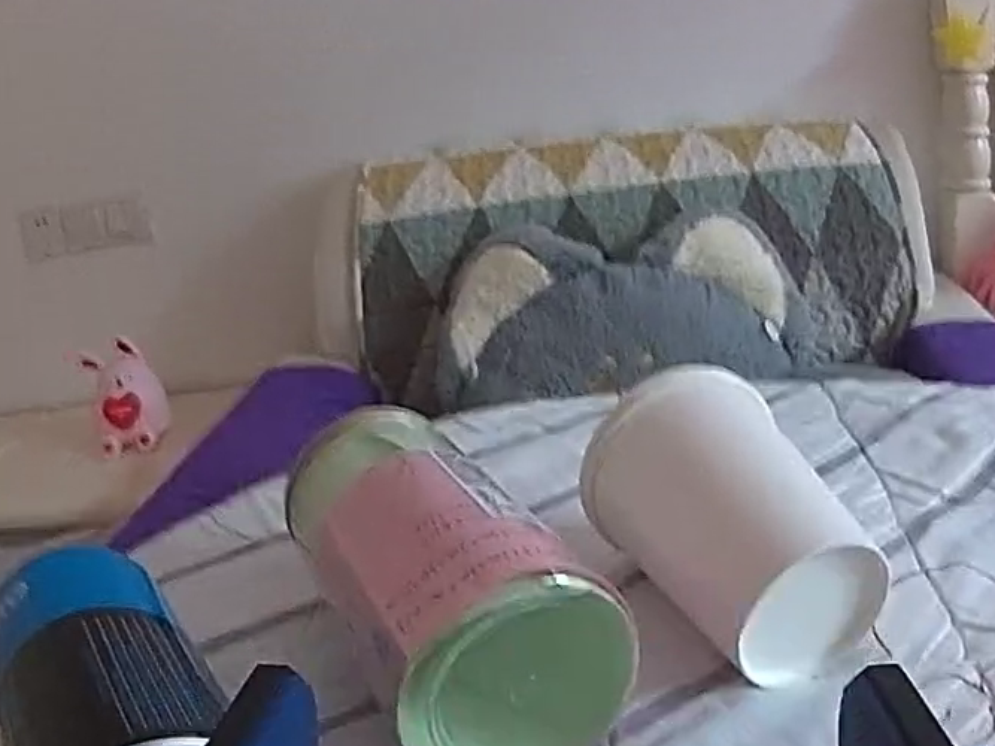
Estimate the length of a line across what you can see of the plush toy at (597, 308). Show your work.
Actual size ≈ 38.1 cm
Opposite edges: (444, 324), (795, 288)
Size in the image = √((795 − 444)² + (324 − 288)²) = 353 px
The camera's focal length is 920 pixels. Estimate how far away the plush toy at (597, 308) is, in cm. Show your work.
Depth = focal length × actual size ÷ size in the image = 920 × 38.1 ÷ 353 = 99.3 cm
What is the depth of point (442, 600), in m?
0.213
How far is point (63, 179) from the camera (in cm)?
123.0
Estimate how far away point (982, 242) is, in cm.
114.8
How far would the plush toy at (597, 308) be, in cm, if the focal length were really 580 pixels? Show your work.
Depth = focal length × actual size ÷ size in the image = 580 × 38.1 ÷ 353 = 62.6 cm
